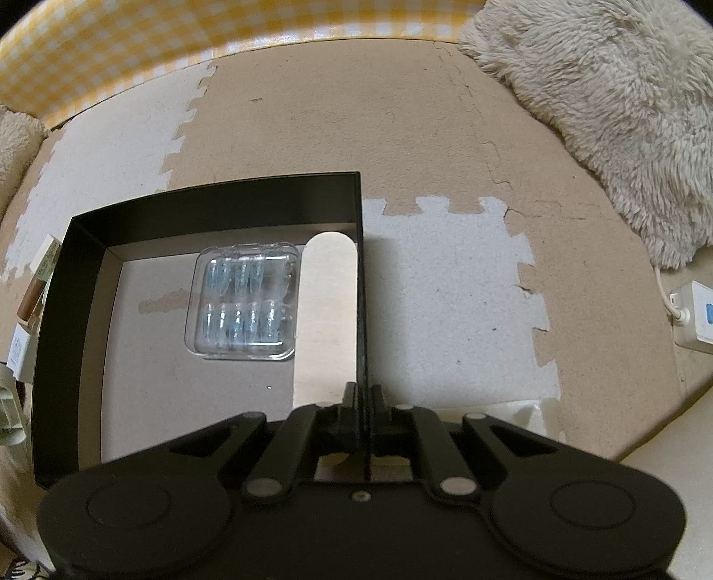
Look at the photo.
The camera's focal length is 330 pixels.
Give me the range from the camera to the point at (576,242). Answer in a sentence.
The point at (576,242) has a depth from the camera of 221 millimetres.

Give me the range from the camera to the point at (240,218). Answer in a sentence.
The point at (240,218) has a depth from the camera of 187 millimetres.

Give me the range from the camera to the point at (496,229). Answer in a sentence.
The point at (496,229) has a depth from the camera of 223 millimetres.

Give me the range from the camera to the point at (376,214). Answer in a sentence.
The point at (376,214) has a depth from the camera of 227 millimetres.

